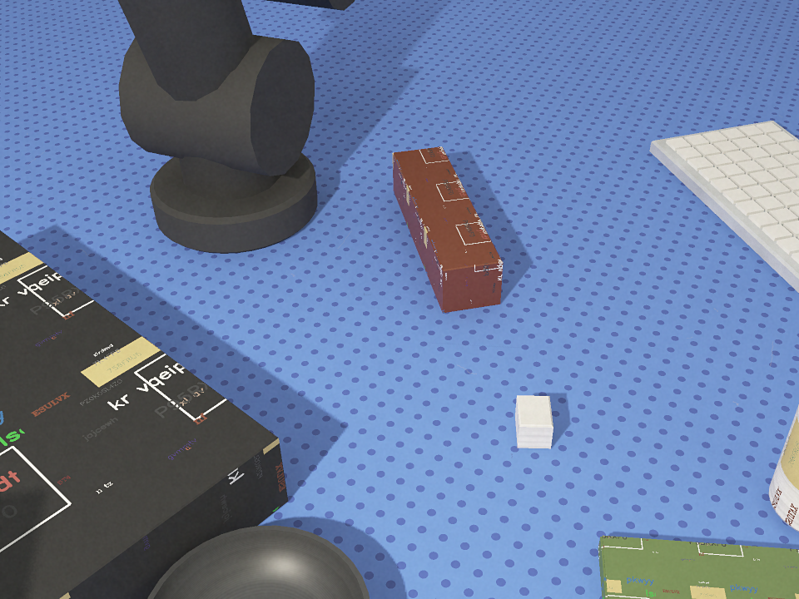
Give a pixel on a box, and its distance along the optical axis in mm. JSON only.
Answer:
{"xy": [446, 230], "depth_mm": 678}

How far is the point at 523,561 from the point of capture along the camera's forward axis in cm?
49.4

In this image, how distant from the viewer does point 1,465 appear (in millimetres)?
483

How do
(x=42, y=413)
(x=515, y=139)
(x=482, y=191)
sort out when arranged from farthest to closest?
(x=515, y=139) → (x=482, y=191) → (x=42, y=413)

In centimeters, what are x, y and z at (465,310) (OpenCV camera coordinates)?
(4.9, 0.8, 66.6)

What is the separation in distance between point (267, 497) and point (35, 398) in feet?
0.49

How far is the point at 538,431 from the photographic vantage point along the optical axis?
1.797 feet

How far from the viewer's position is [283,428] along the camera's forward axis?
57.7cm

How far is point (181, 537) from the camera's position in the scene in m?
0.47

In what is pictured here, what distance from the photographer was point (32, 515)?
1.496 feet

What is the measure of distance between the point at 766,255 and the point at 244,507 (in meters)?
0.45

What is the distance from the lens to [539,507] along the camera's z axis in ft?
1.72

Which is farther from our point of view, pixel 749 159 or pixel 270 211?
pixel 749 159

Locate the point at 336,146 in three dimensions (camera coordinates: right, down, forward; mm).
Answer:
(-61, -147, 867)

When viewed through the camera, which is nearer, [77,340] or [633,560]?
[633,560]

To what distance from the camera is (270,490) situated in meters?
0.51

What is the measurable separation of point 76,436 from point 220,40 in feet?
0.97

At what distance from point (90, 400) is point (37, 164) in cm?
41.5
